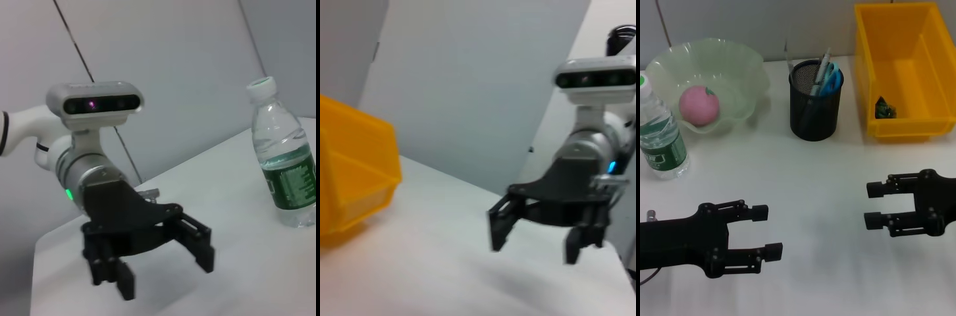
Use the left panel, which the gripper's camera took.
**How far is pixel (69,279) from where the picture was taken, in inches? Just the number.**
23.5

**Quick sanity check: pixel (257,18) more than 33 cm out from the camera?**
Yep

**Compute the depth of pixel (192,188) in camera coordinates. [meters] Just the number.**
0.720

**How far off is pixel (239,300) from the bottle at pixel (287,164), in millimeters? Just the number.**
152

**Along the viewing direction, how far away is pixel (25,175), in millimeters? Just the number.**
837

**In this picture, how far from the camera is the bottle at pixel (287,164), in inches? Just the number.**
17.0

